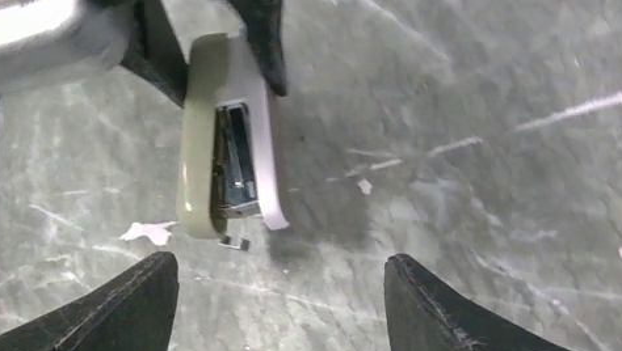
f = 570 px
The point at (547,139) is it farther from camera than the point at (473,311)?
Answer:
yes
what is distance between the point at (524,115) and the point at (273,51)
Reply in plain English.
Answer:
12.6 centimeters or so.
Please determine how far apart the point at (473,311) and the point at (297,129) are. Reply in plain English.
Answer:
22.9 centimeters or so.
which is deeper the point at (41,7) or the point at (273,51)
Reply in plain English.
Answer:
Farther: the point at (273,51)
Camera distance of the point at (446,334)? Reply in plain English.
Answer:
It's about 8.9 centimeters away.
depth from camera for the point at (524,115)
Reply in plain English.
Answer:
27.9 centimeters, roughly.
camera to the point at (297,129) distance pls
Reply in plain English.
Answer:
Close to 32.0 centimeters.
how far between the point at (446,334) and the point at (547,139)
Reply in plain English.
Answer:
Roughly 20.9 centimeters in a straight line.
